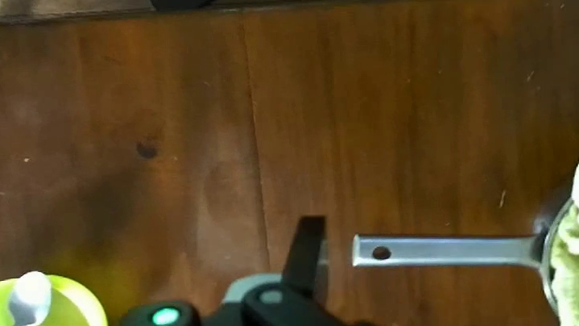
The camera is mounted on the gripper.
Which one is more distant from the lens: the surface at 548,281 or the surface at 52,128? That would be the surface at 52,128.
What's the distance from my viewpoint to the surface at 254,246? Approximately 55.1 centimeters.
Please report the distance between the lens and the surface at 247,39. 52.7 centimeters from the camera.
Can you estimate how far the surface at 254,90 is from the surface at 539,25? I get 25.7 centimeters.
